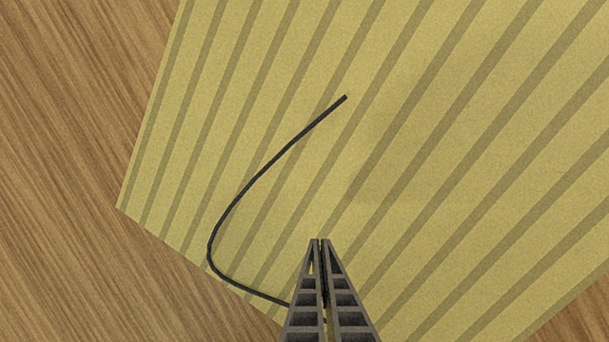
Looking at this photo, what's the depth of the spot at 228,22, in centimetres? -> 13.5cm
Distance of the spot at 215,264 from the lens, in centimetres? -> 17.0cm
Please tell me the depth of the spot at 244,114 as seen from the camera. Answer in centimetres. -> 14.4cm
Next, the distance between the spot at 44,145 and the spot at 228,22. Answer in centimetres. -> 20.7cm
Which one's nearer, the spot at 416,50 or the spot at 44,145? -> The spot at 416,50
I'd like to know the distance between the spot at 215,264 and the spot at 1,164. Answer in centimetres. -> 24.4cm
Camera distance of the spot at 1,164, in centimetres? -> 21.3cm
